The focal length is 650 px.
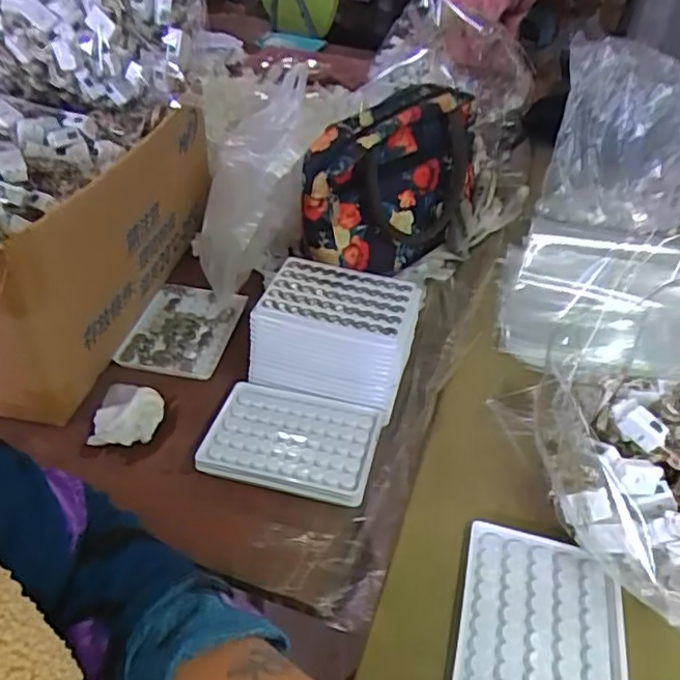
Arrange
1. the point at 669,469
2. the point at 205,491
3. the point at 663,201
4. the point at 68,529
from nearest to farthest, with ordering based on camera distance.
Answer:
the point at 68,529, the point at 669,469, the point at 205,491, the point at 663,201

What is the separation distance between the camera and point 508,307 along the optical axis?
627 mm

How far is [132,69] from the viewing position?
59.5 cm

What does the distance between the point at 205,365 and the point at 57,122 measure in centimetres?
25.1

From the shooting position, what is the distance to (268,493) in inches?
19.47

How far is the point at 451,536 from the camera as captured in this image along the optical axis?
1.420 feet

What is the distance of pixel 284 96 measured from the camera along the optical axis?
735mm

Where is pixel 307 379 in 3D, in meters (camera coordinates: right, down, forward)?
(-0.028, 0.034, 0.548)

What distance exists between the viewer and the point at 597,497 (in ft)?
1.314

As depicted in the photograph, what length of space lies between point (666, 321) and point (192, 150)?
0.488 meters

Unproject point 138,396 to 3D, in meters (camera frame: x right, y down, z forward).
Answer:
(-0.164, 0.046, 0.527)

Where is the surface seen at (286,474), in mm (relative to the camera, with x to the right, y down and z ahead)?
(-40, 100, 483)

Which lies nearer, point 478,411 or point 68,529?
point 68,529

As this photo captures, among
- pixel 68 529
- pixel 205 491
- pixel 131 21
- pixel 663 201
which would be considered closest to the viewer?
pixel 68 529

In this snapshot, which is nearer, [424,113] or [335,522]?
[335,522]

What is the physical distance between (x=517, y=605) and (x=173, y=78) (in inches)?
20.62

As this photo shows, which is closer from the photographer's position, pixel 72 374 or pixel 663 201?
pixel 72 374

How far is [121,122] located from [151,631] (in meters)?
0.505

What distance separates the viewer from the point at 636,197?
742 mm

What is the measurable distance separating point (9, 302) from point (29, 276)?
0.023m

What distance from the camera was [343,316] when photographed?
536 mm

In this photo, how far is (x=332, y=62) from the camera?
4.324 ft

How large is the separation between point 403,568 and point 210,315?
329mm
